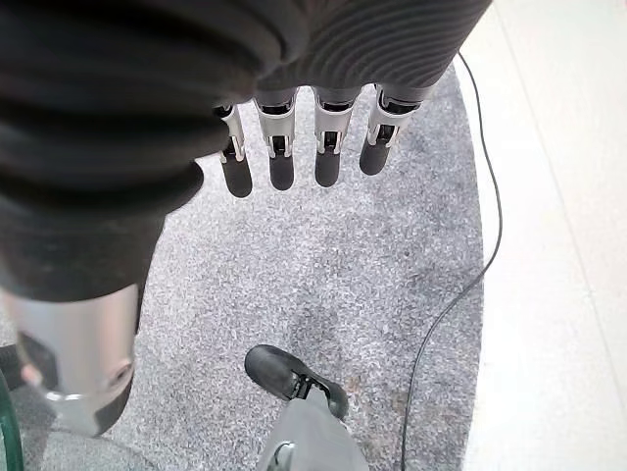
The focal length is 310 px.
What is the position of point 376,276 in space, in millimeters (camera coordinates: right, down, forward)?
(155, 44, 620)

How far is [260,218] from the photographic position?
66.3 cm

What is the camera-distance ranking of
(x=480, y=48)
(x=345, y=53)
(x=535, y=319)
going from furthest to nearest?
(x=480, y=48) → (x=535, y=319) → (x=345, y=53)

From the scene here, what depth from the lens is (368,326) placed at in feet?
1.943

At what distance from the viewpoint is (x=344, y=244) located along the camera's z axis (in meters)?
0.641

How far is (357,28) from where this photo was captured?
0.077 m

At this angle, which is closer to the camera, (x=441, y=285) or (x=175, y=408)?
(x=175, y=408)

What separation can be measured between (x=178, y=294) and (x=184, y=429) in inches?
9.48

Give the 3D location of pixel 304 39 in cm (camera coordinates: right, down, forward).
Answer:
(0.1, -4.7, 6.7)

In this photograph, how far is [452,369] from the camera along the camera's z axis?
0.566 m

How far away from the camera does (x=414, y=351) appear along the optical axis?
576 mm

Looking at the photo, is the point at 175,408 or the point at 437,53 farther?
the point at 175,408

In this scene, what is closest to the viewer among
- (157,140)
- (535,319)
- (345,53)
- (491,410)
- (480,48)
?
(157,140)

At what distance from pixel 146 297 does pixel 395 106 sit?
61.1 centimetres

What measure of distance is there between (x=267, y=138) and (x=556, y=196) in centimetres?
80.4

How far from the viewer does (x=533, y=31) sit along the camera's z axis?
84.9 centimetres

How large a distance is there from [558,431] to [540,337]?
0.163 m

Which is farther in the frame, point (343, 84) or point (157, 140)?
point (343, 84)

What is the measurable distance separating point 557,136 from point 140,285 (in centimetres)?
98.5

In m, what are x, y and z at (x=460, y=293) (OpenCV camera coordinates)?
(0.317, 0.077, 0.608)

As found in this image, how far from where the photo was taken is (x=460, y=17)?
7.3 centimetres

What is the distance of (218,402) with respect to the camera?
1.822ft

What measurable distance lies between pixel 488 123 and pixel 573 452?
0.700m
